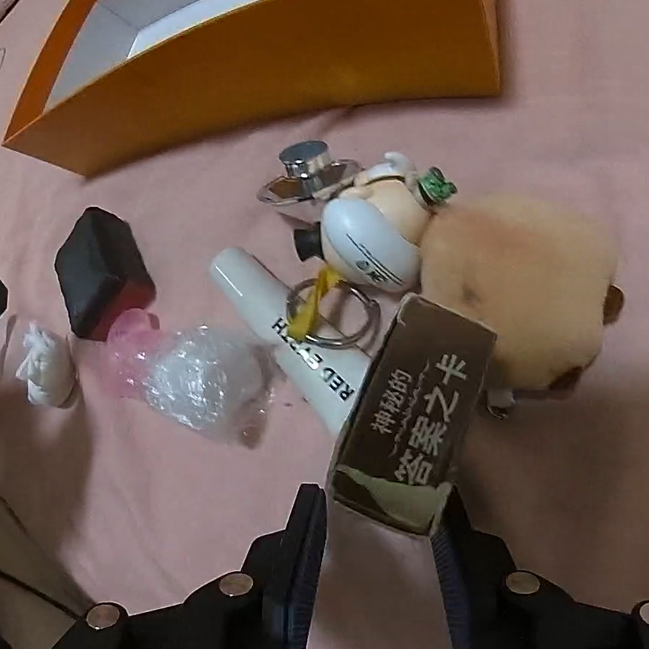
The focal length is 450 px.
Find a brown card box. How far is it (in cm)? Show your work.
Location: (398, 451)
Opposite edges: (371, 518), (460, 316)
Size in the image = √((460 − 371)² + (518 − 316)²) = 221 px
Actual size ≈ 4.6 cm
Depth = focal length × actual size / size in the image = 450 × 4.6 / 221 = 9.4 cm
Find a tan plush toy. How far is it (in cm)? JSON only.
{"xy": [527, 267], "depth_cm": 10.1}
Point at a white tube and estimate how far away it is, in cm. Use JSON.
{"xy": [330, 376], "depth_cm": 13.6}
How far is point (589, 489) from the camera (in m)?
0.117
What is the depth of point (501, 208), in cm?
10.7
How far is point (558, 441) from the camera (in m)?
0.122
